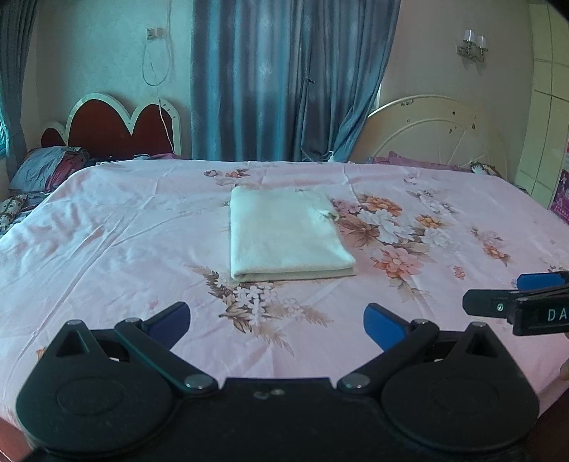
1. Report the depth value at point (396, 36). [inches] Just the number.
58.7
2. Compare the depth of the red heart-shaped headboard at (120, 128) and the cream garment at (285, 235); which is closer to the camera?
cream garment
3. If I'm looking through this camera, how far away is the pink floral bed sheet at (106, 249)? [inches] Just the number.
15.8
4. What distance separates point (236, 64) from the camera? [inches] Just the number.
60.2
